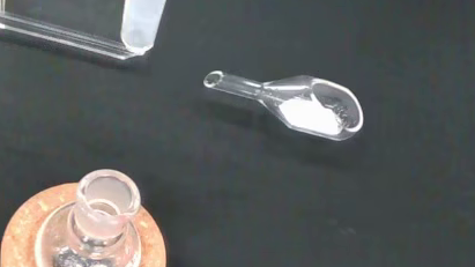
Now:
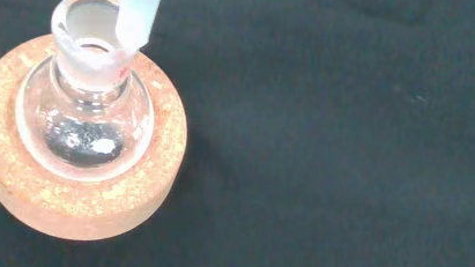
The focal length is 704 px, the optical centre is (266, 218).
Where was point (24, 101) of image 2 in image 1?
[43, 239]
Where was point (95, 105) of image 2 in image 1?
[97, 244]
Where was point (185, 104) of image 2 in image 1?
[165, 239]
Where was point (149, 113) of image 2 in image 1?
[138, 248]
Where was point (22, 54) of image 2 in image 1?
[40, 201]
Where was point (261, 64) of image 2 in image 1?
[225, 201]
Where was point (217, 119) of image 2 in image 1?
[189, 246]
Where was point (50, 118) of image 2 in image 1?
[62, 253]
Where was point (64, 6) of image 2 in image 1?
[84, 180]
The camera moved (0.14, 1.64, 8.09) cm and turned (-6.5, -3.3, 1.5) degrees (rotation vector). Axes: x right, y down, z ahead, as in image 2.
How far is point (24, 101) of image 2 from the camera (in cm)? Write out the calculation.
Match in image 1: (43, 239)
Lens distortion: small
With the camera's turn undone = (43, 239) rotated by (6.5, 3.3, -1.5) degrees = (86, 165)
Parallax in y = 165 - 101 = 64 px
Pixels from centre = 165 - 218 = -53 px
Depth = (focal length * move down - pixels from centre * move ahead) / parallax = (704 * 1.64 - (-53) * 8.09) / 64 = (1154.56 - (-428.77)) / 64 = 1583.33 / 64 = 24.7 cm
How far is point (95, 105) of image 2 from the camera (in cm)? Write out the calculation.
Match in image 1: (97, 244)
Lens distortion: small
With the camera's turn undone = (97, 244) rotated by (6.5, 3.3, -1.5) degrees = (139, 168)
Parallax in y = 168 - 105 = 63 px
Pixels from centre = 168 - 218 = -50 px
Depth = (focal length * move down - pixels from centre * move ahead) / parallax = (704 * 1.64 - (-50) * 8.09) / 63 = (1154.56 - (-404.5)) / 63 = 1559.06 / 63 = 24.7 cm
